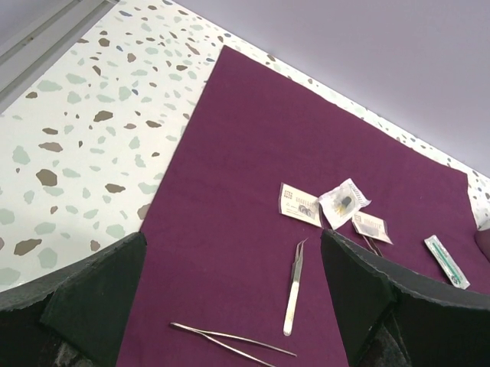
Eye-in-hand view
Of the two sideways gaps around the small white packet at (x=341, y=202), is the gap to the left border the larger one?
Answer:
yes
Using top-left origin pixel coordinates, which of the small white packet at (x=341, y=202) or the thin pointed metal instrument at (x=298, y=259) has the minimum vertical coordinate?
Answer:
the small white packet
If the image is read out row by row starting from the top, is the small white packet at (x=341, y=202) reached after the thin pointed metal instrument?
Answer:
no
